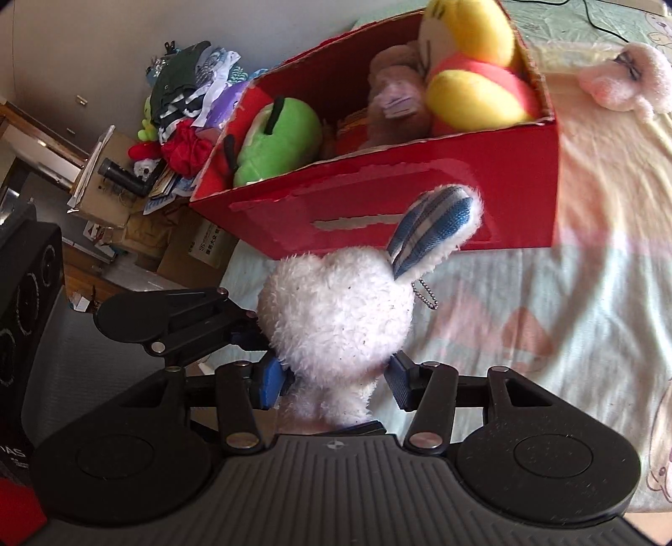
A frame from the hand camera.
How far is pixel [430, 151] from pixel [308, 403], in centimeters? 13.3 cm.
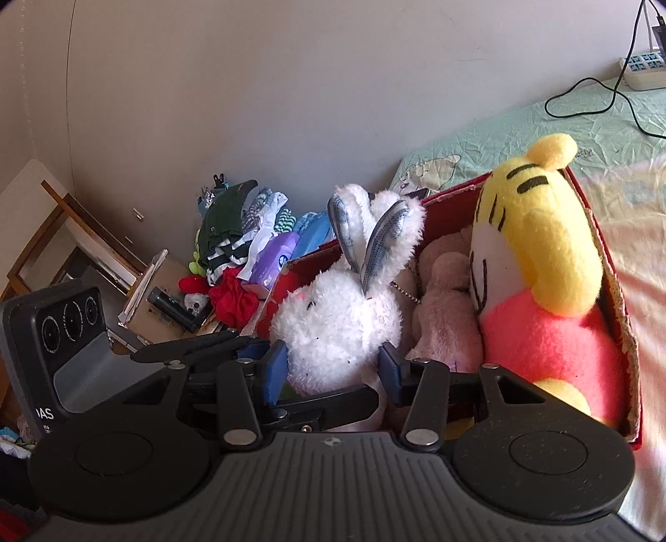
How far is pixel [561, 362] from pixel [551, 297], in centimeters? 2.6 cm.
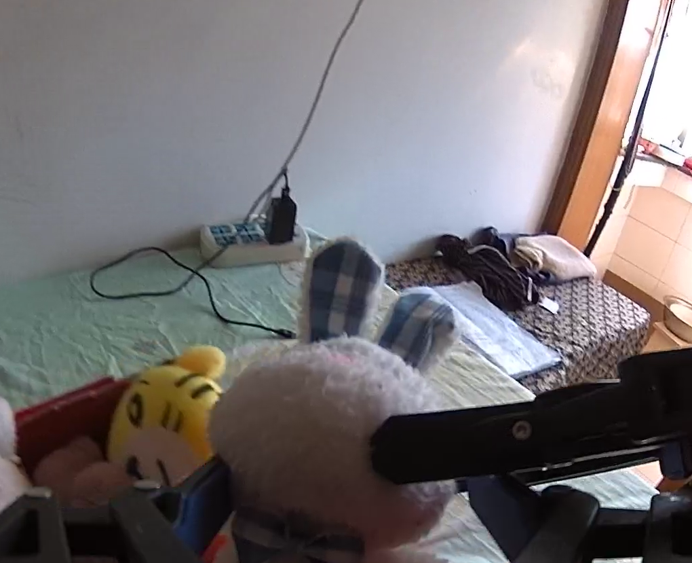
How far is pixel [503, 191] from pixel [511, 216], in centimeters? 11.1 cm.
